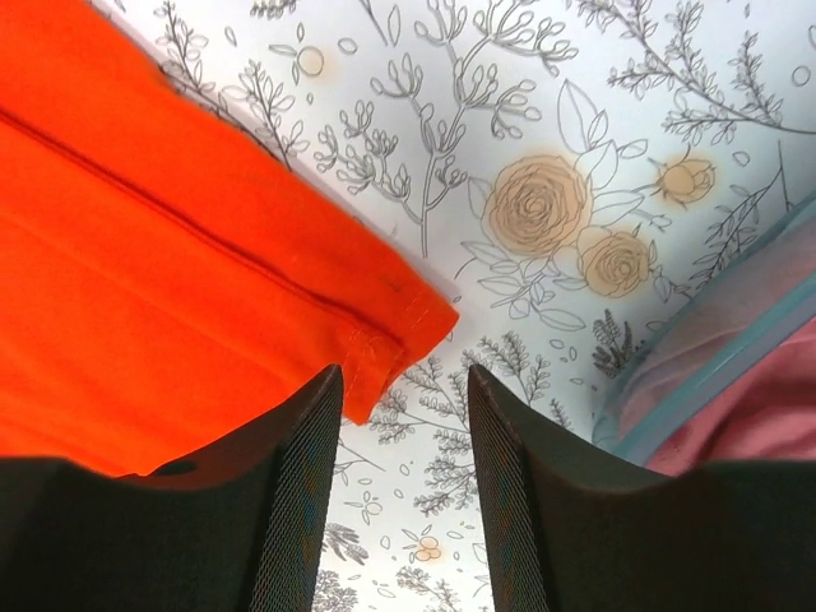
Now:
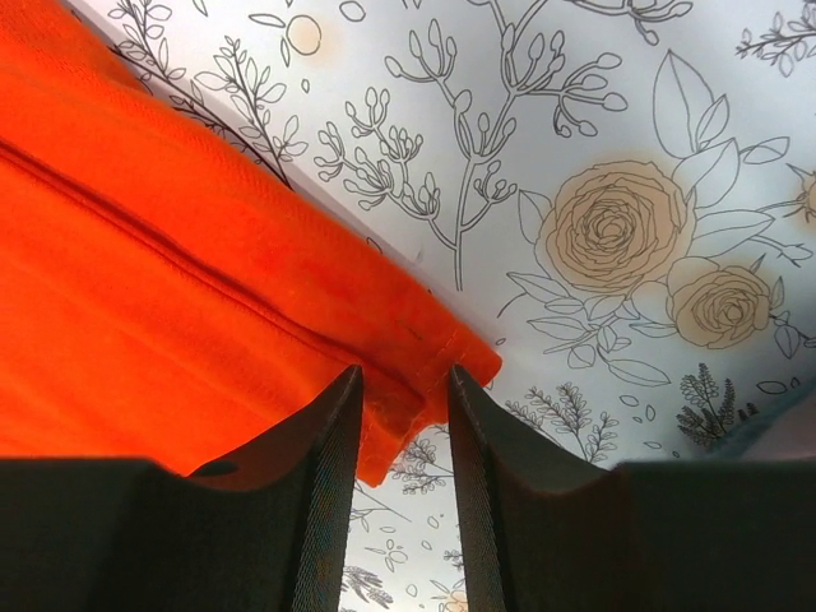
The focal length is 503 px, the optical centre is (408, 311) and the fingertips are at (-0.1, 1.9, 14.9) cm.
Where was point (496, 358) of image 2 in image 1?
[454, 313]
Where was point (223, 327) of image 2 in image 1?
[236, 290]
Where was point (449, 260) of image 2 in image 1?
[417, 233]
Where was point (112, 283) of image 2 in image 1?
[140, 257]
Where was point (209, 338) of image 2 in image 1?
[224, 301]
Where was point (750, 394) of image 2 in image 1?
[642, 333]
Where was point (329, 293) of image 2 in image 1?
[325, 261]
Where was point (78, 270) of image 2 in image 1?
[108, 247]
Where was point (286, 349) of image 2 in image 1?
[289, 307]
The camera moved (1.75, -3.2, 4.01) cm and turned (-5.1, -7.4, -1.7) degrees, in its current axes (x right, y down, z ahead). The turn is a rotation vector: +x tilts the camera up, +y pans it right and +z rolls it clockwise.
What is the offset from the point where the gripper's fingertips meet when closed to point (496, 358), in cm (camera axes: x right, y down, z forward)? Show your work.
Match in image 1: (454, 313)
Lens distortion: small
Corrected for the turn = (454, 313) rotated by (5.1, 7.4, 1.7) degrees = (522, 270)
Disparity in y = 270 - 358 = -88 px
Pixels from centre = 270 - 311 = -41 px
Depth = (focal length * move down - pixels from centre * move ahead) / disparity = (503 * (-3.2) - (-41) * 4.01) / (-88) = (-1609.6 - (-164.41)) / (-88) = -1445.19 / (-88) = 16.4 cm
Right of the camera = (x - centre x) * depth / focal length = (496 - 408) * 16.4 / 503 = 2.9 cm
Down from the camera = (y - centre y) * depth / focal length = (358 - 311) * 16.4 / 503 = 1.5 cm
Offset = (right, down, depth) - fingertips = (2.9, 1.5, 16.4) - (-0.1, 1.9, 14.9) = (3.0, -0.4, 1.5) cm
If I closed now, would that point be between the fingertips? maybe
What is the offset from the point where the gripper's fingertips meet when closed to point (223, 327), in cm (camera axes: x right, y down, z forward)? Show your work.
Match in image 1: (236, 290)
Lens distortion: small
Corrected for the turn = (236, 290) rotated by (5.1, 7.4, 1.7) degrees = (306, 242)
Disparity in y = 242 - 327 = -85 px
Pixels from centre = 242 - 311 = -69 px
Depth = (focal length * move down - pixels from centre * move ahead) / disparity = (503 * (-3.2) - (-69) * 4.01) / (-85) = (-1609.6 - (-276.69)) / (-85) = -1332.91 / (-85) = 15.7 cm
Right of the camera = (x - centre x) * depth / focal length = (223 - 408) * 15.7 / 503 = -5.8 cm
Down from the camera = (y - centre y) * depth / focal length = (327 - 311) * 15.7 / 503 = 0.5 cm
Offset = (right, down, depth) - fingertips = (-5.8, 0.5, 15.7) - (-0.1, 1.9, 14.9) = (-5.7, -1.4, 0.8) cm
If I closed now, would that point be between the fingertips? no
